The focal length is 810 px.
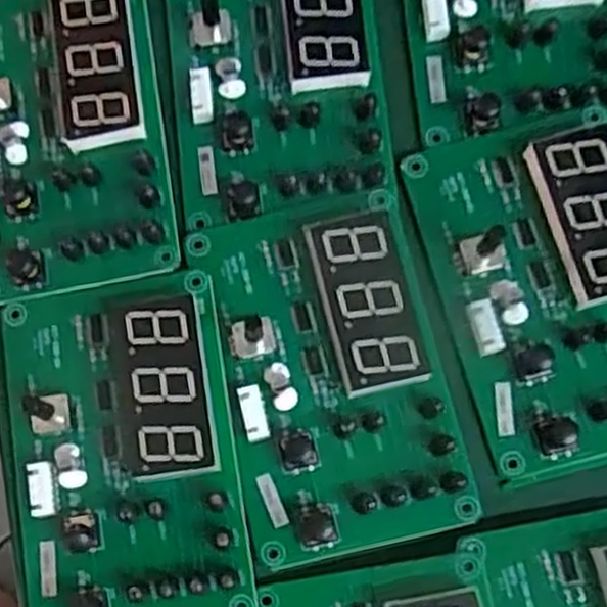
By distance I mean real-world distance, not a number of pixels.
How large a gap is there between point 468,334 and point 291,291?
6.4 cm

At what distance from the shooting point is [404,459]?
27.5 cm

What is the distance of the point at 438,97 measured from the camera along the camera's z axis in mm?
324

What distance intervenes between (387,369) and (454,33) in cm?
13.5

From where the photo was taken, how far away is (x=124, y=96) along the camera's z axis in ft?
0.96

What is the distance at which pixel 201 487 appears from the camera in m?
0.26

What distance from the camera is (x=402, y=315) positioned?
0.924ft

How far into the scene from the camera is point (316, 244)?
0.946ft

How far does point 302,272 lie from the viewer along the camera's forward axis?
11.51 inches

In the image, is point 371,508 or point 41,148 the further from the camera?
point 41,148

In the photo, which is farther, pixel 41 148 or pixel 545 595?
pixel 41 148

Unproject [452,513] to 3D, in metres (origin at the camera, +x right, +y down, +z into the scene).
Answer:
(0.049, 0.070, 0.271)

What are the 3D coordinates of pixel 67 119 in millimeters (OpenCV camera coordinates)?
(-86, -66, 297)

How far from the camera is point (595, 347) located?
295 mm

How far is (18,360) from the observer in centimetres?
27.8

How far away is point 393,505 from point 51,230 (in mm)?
155

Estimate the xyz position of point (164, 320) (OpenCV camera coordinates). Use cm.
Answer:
(-4.7, 0.6, 27.2)

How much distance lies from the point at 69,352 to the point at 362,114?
135mm

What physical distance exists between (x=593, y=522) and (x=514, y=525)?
2.6 cm

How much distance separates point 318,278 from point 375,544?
9.2 cm
